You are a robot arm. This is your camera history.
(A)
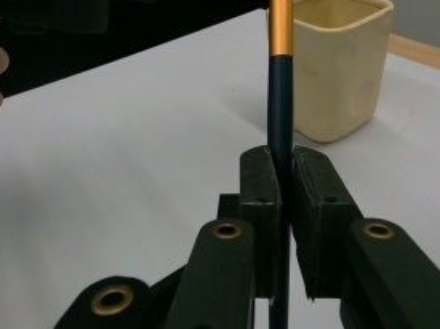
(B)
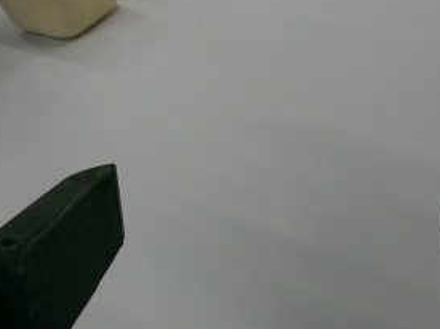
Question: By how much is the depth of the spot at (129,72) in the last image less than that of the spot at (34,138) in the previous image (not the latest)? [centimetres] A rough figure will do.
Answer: 10 cm

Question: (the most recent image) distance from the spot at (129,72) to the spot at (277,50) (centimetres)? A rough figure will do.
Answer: 12 cm

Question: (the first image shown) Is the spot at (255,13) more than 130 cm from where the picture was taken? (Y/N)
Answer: N

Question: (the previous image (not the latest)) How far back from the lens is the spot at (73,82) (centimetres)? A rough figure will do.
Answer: 47 cm

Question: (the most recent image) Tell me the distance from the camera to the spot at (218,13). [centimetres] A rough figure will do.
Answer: 32 cm

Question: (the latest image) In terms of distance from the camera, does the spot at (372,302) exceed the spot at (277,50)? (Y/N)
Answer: N

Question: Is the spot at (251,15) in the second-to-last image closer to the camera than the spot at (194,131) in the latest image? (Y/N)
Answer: N

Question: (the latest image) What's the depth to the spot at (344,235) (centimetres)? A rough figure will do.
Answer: 16 cm

